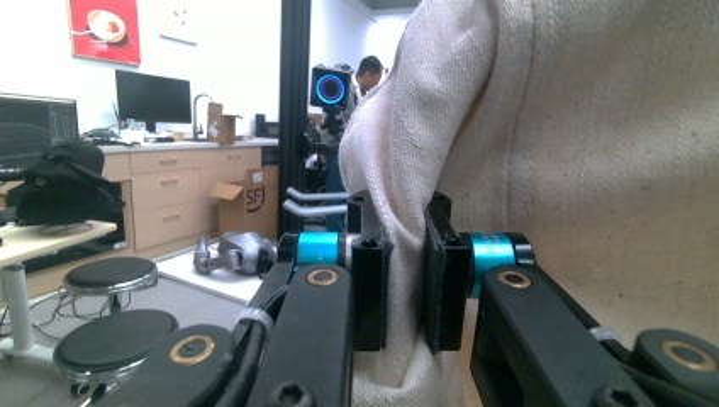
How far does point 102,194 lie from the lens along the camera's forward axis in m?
1.372

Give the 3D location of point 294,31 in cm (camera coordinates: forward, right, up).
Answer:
(131.6, -23.5, 61.6)

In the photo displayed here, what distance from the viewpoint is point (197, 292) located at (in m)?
2.272

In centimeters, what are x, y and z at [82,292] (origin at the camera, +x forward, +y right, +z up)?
(138.8, -105.6, -34.1)

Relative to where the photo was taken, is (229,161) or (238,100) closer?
(229,161)

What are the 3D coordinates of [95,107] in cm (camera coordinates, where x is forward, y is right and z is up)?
(276.4, -200.0, 72.3)

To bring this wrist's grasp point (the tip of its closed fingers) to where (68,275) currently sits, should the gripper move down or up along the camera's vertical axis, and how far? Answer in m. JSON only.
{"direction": "down", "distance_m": 0.280}

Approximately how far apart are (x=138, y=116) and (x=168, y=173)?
542 mm

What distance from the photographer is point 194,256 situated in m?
2.570

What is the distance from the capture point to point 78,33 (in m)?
2.608

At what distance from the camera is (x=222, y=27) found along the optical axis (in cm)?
365.3

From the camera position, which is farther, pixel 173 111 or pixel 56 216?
pixel 173 111

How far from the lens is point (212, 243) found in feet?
10.097

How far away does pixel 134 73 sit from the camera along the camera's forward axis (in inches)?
110.05

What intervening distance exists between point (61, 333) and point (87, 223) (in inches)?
29.61

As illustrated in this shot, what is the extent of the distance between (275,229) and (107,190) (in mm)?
1909

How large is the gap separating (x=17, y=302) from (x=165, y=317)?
799mm

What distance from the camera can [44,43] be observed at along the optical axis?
247.2 cm

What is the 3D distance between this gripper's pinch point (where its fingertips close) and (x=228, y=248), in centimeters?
249.9

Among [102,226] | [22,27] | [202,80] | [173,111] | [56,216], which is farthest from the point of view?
[202,80]

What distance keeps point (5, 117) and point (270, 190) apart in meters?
1.906

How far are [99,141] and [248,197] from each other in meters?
1.075

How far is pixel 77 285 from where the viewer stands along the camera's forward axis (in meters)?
1.384

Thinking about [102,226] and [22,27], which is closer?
[102,226]

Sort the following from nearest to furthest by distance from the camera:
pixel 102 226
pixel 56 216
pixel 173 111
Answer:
pixel 56 216 < pixel 102 226 < pixel 173 111

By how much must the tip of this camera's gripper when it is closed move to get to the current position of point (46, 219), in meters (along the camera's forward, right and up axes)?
(1.118, -1.067, -0.049)
